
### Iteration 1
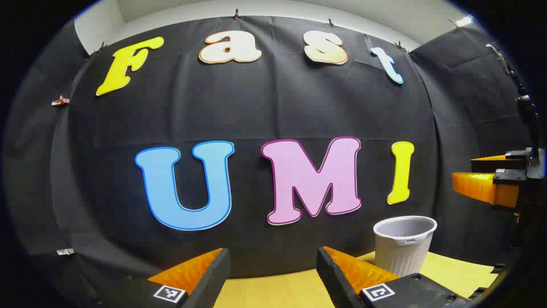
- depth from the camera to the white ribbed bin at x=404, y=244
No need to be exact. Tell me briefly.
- Roughly 351 mm from the viewpoint.
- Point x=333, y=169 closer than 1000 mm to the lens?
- yep

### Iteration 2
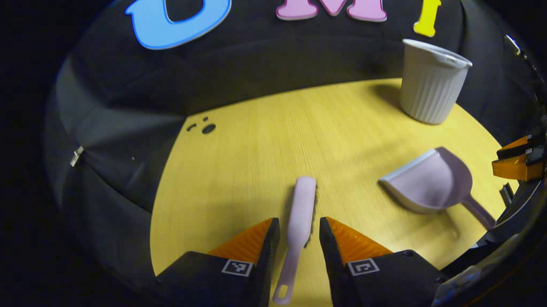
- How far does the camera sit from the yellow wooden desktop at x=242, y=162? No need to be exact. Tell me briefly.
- Estimated at 433 mm.
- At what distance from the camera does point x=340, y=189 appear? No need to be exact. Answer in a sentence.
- It's about 319 mm away.
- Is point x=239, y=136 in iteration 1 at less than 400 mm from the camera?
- nope
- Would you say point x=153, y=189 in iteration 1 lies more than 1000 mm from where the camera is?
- nope
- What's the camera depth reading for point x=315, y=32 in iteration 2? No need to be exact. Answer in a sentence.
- Point x=315, y=32 in iteration 2 sits about 381 mm away.
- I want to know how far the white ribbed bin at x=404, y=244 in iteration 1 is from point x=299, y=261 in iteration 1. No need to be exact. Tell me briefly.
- About 347 mm, straight-line.
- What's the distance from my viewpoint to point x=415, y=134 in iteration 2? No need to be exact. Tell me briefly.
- Depth: 349 mm.
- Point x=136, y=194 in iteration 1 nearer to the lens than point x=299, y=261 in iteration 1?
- yep
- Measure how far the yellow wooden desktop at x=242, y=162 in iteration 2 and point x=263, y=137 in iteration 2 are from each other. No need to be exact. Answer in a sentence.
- I'd say 102 mm.
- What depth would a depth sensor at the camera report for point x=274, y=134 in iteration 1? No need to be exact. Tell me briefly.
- 499 mm from the camera.
